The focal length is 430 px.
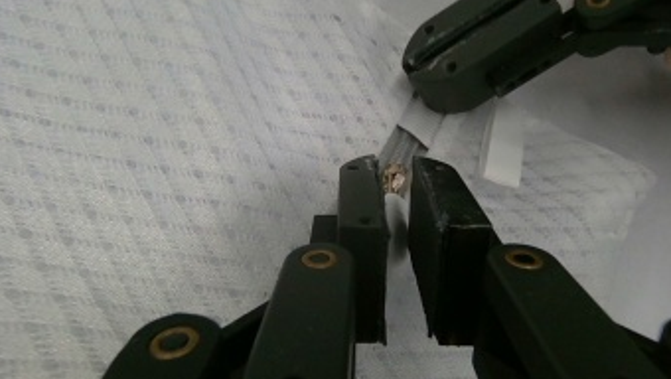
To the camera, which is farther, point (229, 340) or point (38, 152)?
point (38, 152)

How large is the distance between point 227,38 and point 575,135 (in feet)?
0.407

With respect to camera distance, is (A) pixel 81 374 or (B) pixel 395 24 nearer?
(A) pixel 81 374

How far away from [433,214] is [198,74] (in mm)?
73

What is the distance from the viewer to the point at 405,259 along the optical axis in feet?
0.335

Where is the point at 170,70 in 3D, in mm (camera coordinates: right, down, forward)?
(-42, -31, 111)

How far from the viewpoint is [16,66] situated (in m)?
0.100

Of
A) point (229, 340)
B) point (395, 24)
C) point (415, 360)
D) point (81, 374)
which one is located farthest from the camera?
point (395, 24)

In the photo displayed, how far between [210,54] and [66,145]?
0.137 feet

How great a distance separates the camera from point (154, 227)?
0.097m

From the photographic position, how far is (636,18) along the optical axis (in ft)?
0.315

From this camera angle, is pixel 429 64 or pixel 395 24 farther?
pixel 395 24

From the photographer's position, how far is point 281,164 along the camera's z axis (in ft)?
0.366

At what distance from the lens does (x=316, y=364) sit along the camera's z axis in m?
0.050

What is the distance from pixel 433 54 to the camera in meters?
0.116

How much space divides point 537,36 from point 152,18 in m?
0.099

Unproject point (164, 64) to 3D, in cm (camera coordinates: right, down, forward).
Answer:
(-4.4, -3.2, 11.1)

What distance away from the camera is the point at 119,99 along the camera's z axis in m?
0.104

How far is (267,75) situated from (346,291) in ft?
0.252

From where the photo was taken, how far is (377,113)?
12.6 cm

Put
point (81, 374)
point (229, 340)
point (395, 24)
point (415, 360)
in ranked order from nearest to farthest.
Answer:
point (229, 340) < point (81, 374) < point (415, 360) < point (395, 24)

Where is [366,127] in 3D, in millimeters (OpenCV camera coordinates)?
(9, -18, 124)

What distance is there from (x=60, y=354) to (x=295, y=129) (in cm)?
7.2
